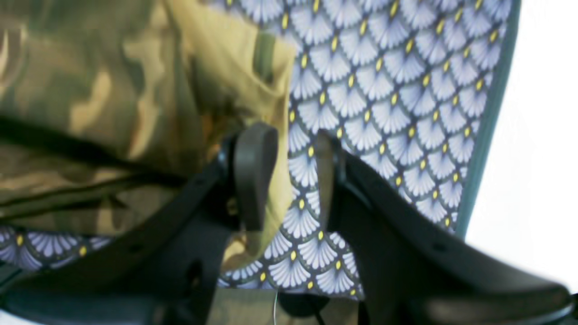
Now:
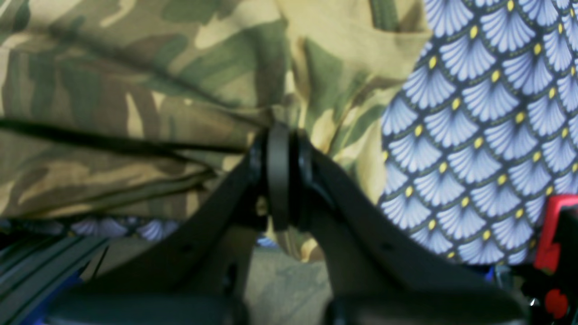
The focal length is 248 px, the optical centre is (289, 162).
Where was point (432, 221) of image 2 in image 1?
[339, 261]
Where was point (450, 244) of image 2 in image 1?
[352, 283]
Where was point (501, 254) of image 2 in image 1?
hidden
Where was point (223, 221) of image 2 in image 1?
on the gripper
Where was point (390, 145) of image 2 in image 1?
[305, 195]
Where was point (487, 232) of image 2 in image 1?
hidden
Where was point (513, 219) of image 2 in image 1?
hidden
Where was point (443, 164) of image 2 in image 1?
hidden
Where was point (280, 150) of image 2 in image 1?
moved
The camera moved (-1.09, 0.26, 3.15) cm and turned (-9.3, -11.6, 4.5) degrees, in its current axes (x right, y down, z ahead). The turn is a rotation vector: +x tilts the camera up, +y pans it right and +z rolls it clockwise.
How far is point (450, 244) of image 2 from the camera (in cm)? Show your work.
Match in image 1: (352, 283)
Lens distortion: small
With the camera's turn undone = (352, 283) rotated by (9.3, 11.6, -4.5) degrees = (411, 236)
Parallax in x = 411 - 450 = -39 px
Pixels from centre = 411 - 289 = 122 px
Depth = (focal length * move right - pixels from centre * move ahead) / parallax = (248 * (-1.09) - 122 * 3.15) / (-39) = (-270.32 - 384.3) / (-39) = -654.62 / (-39) = 16.8 cm
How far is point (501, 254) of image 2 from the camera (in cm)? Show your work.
Match in image 1: hidden, so can't triangulate
Depth ≈ 17.0 cm
